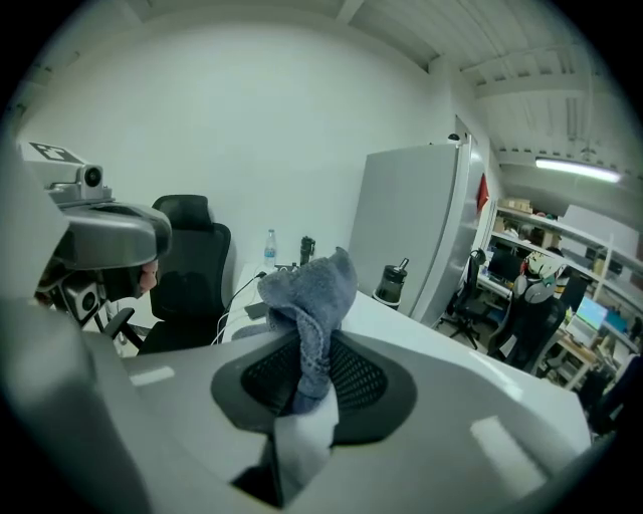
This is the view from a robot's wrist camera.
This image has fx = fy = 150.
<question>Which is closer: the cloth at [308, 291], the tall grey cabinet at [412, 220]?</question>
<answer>the cloth</answer>
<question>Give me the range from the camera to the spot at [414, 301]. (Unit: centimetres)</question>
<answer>about 54.9 centimetres</answer>
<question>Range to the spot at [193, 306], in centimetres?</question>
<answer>about 70.8 centimetres</answer>
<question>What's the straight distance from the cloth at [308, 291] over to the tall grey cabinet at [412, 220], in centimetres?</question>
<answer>about 62.9 centimetres</answer>
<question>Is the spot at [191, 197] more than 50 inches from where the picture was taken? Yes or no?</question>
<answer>no</answer>
